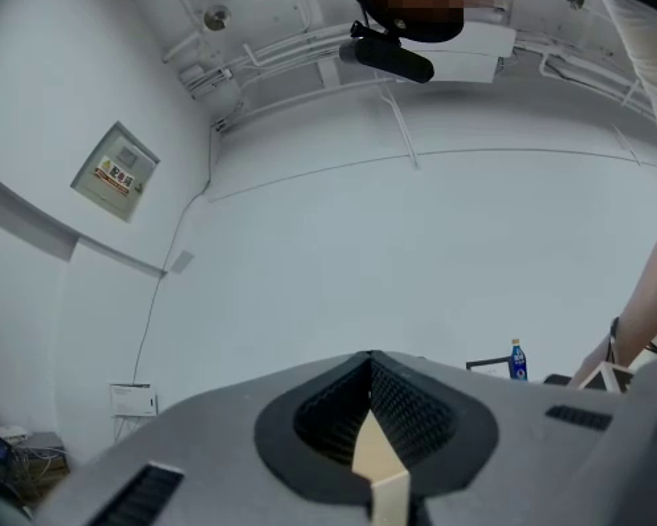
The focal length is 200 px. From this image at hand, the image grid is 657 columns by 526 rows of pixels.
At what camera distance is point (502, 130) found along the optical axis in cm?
99.0

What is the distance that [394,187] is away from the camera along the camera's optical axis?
110.4 centimetres

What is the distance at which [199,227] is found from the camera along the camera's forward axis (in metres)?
1.561

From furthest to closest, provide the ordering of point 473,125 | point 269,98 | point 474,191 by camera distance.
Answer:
point 269,98 > point 473,125 > point 474,191

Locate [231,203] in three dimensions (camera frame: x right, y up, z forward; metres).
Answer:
(-0.790, 0.467, 1.527)

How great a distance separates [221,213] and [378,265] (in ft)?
4.258

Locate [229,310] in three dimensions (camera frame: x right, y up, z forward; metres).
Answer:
(-0.595, -0.285, 1.159)

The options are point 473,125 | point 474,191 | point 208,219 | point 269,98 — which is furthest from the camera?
point 269,98

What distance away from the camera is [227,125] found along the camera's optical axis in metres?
1.847

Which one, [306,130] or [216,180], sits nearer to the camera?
[306,130]

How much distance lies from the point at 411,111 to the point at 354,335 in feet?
5.712

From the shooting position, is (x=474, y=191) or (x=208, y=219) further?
(x=208, y=219)

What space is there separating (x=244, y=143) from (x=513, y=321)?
2544mm

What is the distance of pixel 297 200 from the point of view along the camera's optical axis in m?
1.301

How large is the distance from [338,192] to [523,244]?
1113mm

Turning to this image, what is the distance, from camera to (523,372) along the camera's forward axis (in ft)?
1.677

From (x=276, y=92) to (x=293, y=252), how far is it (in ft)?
5.882

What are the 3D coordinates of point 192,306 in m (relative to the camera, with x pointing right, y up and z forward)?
(-0.946, -0.304, 1.283)

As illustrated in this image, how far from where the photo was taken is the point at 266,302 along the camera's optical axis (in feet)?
3.591

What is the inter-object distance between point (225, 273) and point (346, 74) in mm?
2055

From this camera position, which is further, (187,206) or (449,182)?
(187,206)

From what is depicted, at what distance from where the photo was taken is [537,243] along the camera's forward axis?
2.301 ft

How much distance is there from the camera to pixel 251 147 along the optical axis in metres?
1.757
